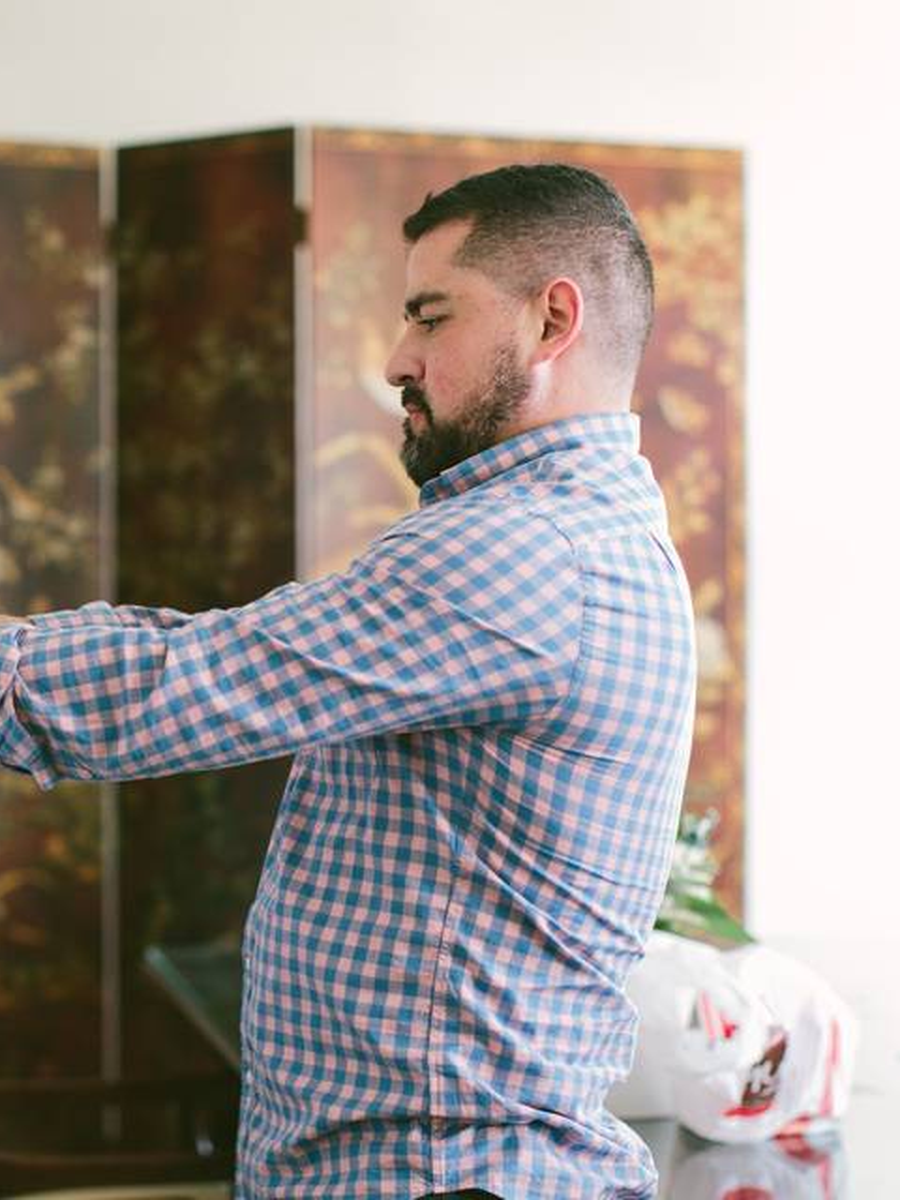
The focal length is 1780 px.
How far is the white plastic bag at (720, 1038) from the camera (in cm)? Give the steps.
Endpoints: (613, 1090), (850, 1090)
Physical size ≈ 21.9 cm
Apparent size = 850 − 613 = 237 px
Depth = focal length × physical size / apparent size = 1780 × 21.9 / 237 = 164.5 cm
